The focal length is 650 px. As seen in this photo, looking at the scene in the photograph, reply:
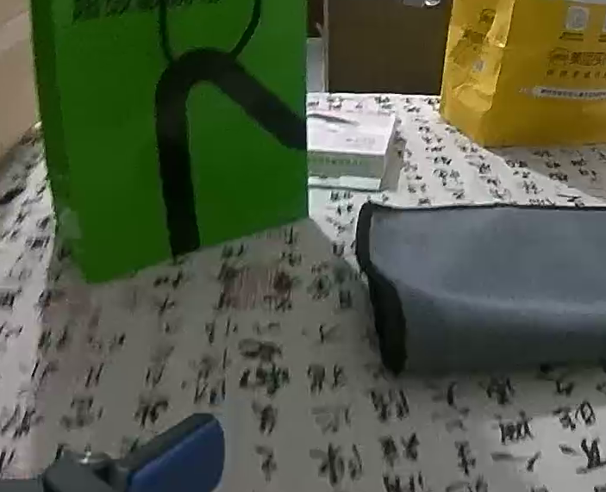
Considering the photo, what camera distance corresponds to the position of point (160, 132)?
390 mm

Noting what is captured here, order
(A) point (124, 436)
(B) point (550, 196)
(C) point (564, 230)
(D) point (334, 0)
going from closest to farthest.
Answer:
(A) point (124, 436) < (C) point (564, 230) < (B) point (550, 196) < (D) point (334, 0)

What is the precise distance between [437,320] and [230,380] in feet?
0.353

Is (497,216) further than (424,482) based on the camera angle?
Yes

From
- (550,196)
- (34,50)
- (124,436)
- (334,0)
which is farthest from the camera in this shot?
(334,0)

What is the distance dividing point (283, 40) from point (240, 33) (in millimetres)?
32

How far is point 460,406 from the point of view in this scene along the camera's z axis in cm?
29.9

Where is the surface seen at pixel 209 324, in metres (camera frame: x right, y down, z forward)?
(-0.054, 0.044, 0.362)

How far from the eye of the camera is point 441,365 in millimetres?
312

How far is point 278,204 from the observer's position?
46.2 centimetres

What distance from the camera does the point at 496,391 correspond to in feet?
1.003

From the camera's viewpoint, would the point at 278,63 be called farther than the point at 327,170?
No

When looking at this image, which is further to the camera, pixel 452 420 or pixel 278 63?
pixel 278 63

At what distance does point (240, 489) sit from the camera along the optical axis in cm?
25.7

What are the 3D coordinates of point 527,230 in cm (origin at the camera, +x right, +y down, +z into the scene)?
(15.5, -1.1, 42.9)

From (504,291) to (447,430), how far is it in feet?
0.337

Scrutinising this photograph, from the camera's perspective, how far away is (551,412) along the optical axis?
0.953ft

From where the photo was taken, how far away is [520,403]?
298mm

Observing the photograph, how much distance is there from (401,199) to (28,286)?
28.8 cm

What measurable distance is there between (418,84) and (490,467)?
1.135 m

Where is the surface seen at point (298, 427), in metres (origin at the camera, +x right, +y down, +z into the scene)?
(-0.004, 0.084, 0.290)

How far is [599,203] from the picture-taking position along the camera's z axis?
50.3 cm

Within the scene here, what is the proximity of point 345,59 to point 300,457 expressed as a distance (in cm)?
112.7
